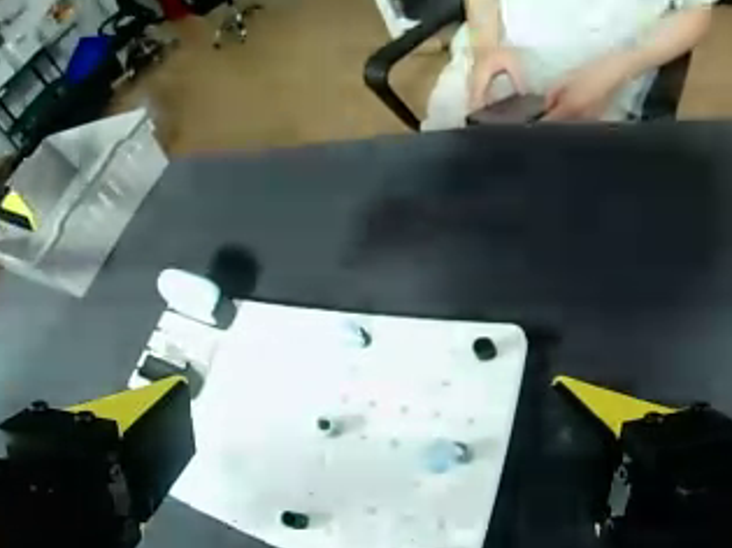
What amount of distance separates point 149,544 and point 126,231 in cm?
37.8

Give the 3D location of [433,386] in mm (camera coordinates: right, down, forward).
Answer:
(38, 66, 278)

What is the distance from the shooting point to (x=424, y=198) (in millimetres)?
377

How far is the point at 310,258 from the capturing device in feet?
1.276

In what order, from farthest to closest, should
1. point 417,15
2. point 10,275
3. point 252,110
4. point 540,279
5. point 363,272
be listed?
point 252,110
point 417,15
point 10,275
point 363,272
point 540,279

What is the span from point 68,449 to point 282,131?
212.8 centimetres

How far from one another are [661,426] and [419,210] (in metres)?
0.309

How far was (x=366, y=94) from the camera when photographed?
197.7 centimetres

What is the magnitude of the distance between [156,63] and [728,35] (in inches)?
157.34

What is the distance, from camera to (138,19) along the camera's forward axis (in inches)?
135.85

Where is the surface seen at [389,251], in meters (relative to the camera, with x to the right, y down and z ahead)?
(0.017, -0.016, 0.361)

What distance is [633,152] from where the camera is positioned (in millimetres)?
315

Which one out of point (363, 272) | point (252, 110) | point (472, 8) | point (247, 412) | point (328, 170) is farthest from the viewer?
point (252, 110)

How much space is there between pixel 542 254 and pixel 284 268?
0.201 meters

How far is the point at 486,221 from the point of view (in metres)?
0.338

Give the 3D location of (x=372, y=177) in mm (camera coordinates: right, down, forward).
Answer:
(6, -82, 415)

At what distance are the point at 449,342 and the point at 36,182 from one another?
0.755 m

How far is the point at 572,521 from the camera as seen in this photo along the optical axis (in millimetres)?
208

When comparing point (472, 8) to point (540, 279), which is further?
point (472, 8)

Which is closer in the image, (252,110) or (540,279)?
(540,279)

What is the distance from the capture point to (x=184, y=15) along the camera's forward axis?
427.5cm

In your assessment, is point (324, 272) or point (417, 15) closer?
point (324, 272)

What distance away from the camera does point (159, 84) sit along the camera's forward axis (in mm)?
3186
